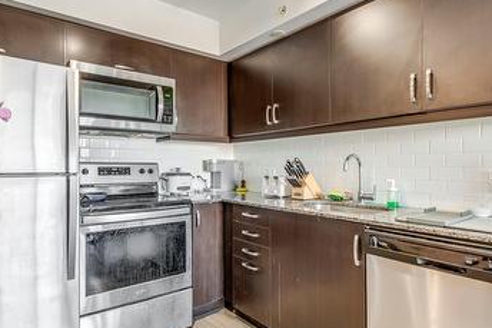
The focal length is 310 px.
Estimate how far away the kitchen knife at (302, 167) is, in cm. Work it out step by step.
Edges: (294, 158), (305, 176)
Actual size parallel to the image plane ≈ 18.5 cm
Size in the image = √((305 − 294)² + (176 − 158)²) = 21 px
Distance = focal length × actual size / size in the image = 310 × 18.5 / 21 = 273.1 cm
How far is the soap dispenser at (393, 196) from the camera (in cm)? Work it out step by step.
Edges: (393, 179), (392, 210)
Actual size parallel to the image plane ≈ 20.5 cm
Size in the image = √((393 − 392)² + (210 − 179)²) = 31 px
Distance = focal length × actual size / size in the image = 310 × 20.5 / 31 = 205.0 cm
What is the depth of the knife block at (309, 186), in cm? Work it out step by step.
Edges: (291, 194), (323, 194)
Actual size parallel to the image plane ≈ 26.5 cm
Size in the image = 323 − 291 = 32 px
Distance = focal length × actual size / size in the image = 310 × 26.5 / 32 = 256.7 cm
